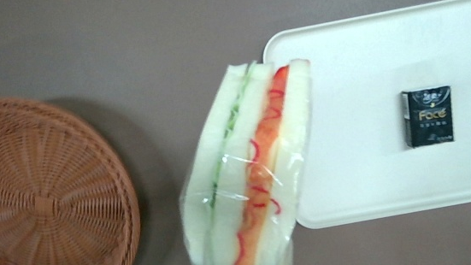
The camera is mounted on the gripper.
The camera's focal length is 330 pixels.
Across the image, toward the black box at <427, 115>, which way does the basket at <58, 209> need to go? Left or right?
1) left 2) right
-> 2)
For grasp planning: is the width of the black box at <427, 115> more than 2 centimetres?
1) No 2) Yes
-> 2)
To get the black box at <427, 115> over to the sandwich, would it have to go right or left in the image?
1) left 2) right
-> 1)
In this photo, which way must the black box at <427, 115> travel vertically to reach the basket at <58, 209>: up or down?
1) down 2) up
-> 1)
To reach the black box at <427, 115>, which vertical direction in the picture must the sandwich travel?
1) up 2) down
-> 1)
